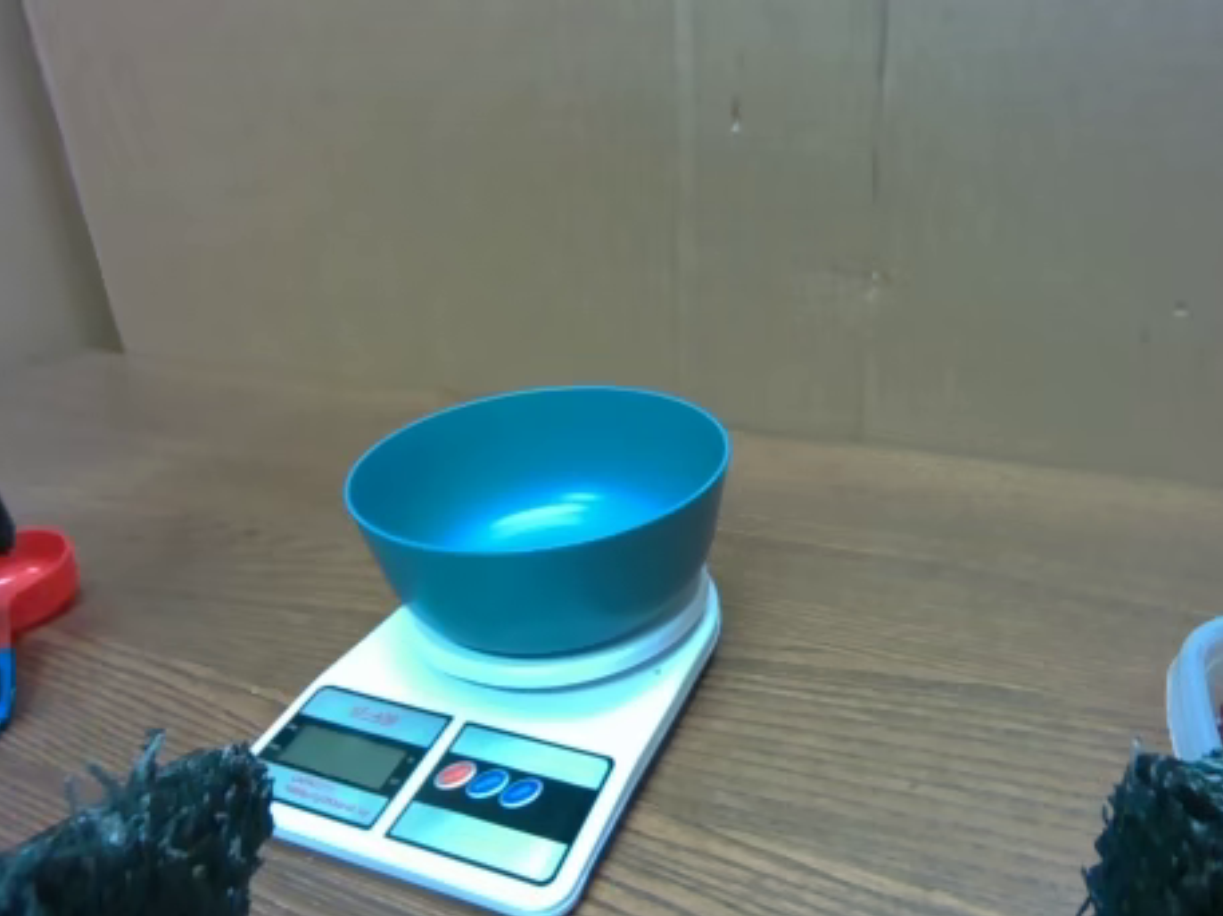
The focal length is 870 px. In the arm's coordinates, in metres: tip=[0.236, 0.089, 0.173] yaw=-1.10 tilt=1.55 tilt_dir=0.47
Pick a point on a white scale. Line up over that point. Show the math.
White scale: pixel (461, 759)
Where the gripper would land: below the image
Offset right in the image ≈ -0.097 m
Offset up in the image ≈ 0.182 m
Image right, in the arm's axes = (cos(yaw), sin(yaw)) = (cos(-1.10), sin(-1.10)) = (0.454, -0.891)
Image up, in the arm's axes = (-sin(yaw), cos(yaw)) = (0.891, 0.454)
Move = offset right × image right + offset up × image up = -0.097 × (0.454, -0.891) + 0.182 × (0.891, 0.454) = (0.118, 0.169) m
New position = tip + move = (0.236, 0.089) + (0.118, 0.169) = (0.354, 0.258) m
Distance to move = √(0.118² + 0.169²) = 0.206 m
Lined up already (within 0.02 m)? 0.206 ≥ 0.02, so no
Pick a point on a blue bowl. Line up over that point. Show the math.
Blue bowl: pixel (531, 499)
Where the gripper would land: below the image
Offset right in the image ≈ -0.096 m
Offset up in the image ≈ 0.341 m
Image right, in the arm's axes = (cos(yaw), sin(yaw)) = (cos(-1.10), sin(-1.10)) = (0.454, -0.891)
Image up, in the arm's axes = (-sin(yaw), cos(yaw)) = (0.891, 0.454)
Move = offset right × image right + offset up × image up = -0.096 × (0.454, -0.891) + 0.341 × (0.891, 0.454) = (0.260, 0.240) m
New position = tip + move = (0.236, 0.089) + (0.260, 0.240) = (0.496, 0.329) m
Distance to move = √(0.260² + 0.240²) = 0.354 m
Lined up already (within 0.02 m)? 0.354 ≥ 0.02, so no
